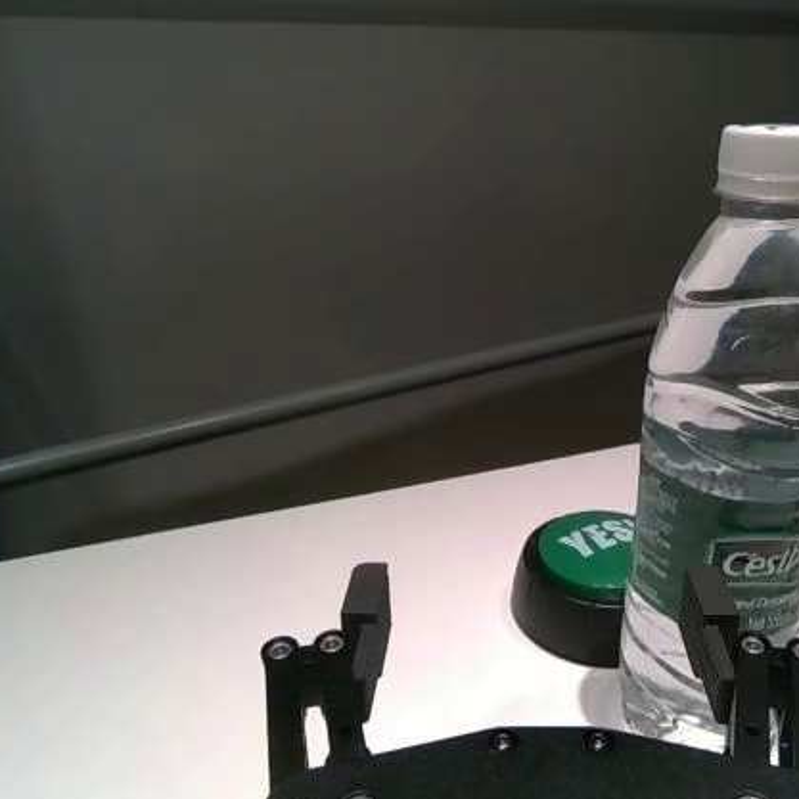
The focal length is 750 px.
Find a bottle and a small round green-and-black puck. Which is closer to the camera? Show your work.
Bottle: at (748, 359), depth ≈ 20.1 cm
Small round green-and-black puck: at (573, 566), depth ≈ 33.1 cm
Depths: 20.1 < 33.1
Closer: bottle
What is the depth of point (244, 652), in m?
0.335
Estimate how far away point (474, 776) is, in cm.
10.0
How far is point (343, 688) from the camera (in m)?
0.138
